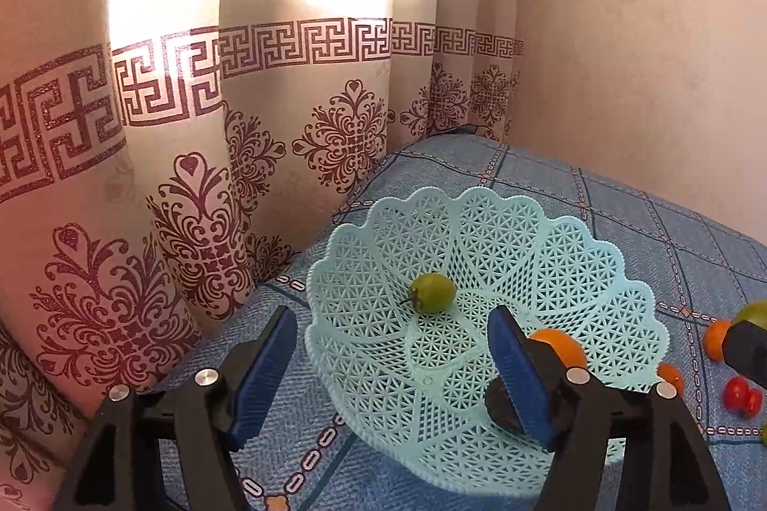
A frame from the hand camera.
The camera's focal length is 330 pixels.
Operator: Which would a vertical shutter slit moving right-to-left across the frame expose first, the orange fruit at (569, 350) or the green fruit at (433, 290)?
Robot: The orange fruit
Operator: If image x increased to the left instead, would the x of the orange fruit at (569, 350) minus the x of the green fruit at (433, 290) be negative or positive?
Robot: Negative
